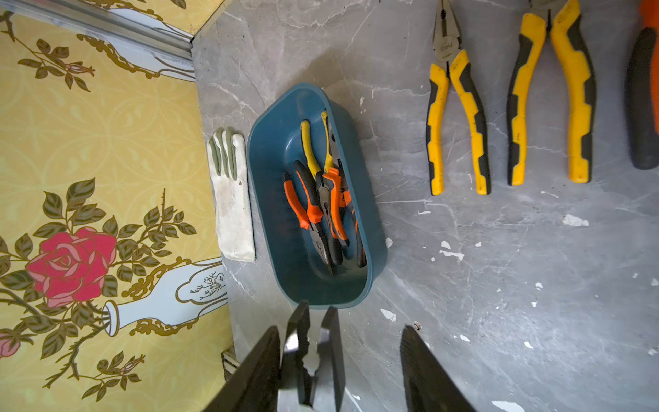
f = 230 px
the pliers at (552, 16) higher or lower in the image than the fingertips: higher
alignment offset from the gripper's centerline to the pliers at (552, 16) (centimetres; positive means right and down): (16.0, -13.0)
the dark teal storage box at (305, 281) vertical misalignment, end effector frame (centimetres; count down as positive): 15.2
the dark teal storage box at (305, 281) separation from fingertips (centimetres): 25.1
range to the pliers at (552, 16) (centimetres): 17.3
